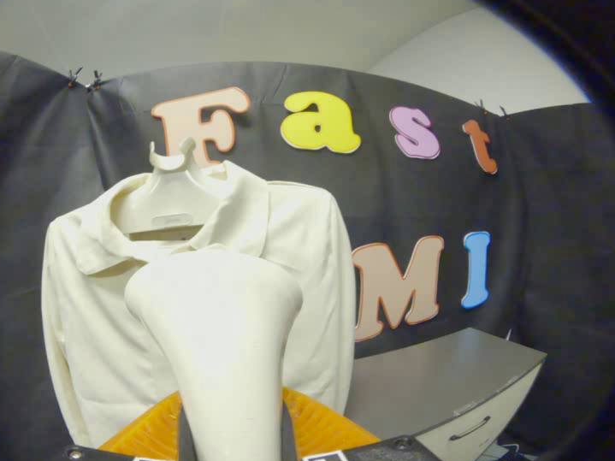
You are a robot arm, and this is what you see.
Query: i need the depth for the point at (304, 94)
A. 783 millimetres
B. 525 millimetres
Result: A. 783 millimetres
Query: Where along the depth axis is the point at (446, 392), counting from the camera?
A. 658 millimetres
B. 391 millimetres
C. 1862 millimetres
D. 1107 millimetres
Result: B. 391 millimetres
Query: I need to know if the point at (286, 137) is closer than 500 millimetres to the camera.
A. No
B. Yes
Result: A. No
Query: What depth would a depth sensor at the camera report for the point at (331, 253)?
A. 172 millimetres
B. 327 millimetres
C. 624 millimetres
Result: B. 327 millimetres
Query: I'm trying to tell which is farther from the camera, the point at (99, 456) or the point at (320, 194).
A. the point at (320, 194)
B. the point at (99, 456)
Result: A. the point at (320, 194)
